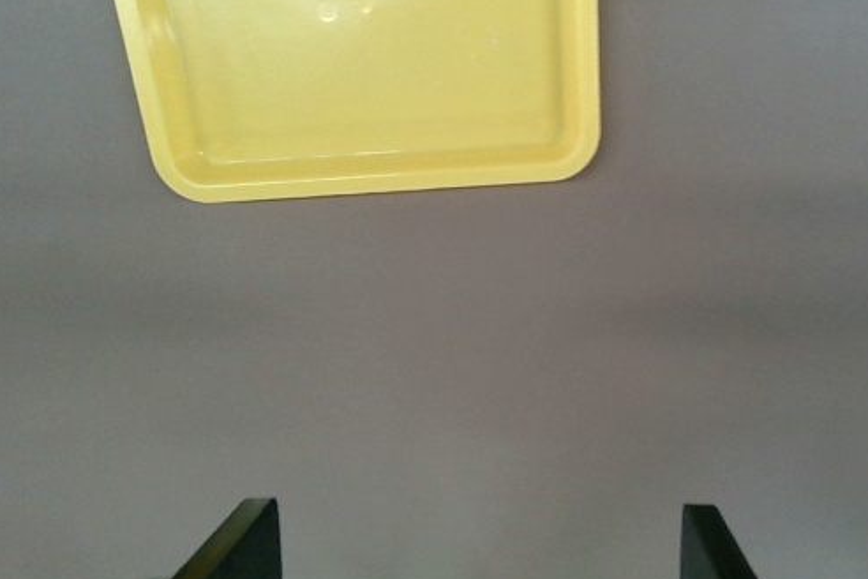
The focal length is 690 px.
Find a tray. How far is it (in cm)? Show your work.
Location: (357, 16)
Opposite edges: (120, 22), (595, 12)
Apparent span = √((595 − 120)² + (22 − 12)²) = 475 px
Real span ≈ 33.6 cm
Depth = focal length × real span / apparent span = 690 × 33.6 / 475 = 48.8 cm
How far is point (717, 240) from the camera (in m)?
0.57
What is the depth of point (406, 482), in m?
0.64
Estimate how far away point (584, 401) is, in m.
0.62
